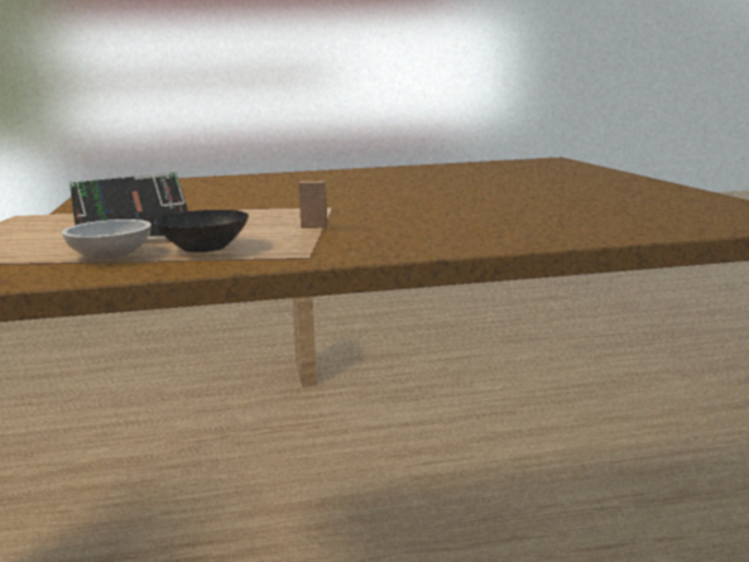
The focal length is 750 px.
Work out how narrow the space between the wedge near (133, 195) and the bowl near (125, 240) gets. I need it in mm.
125
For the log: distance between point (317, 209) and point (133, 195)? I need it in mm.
274
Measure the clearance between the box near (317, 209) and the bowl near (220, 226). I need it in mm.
85
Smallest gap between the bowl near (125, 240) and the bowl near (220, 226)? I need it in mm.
5
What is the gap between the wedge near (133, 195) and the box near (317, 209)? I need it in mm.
192
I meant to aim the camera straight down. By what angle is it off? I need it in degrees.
74
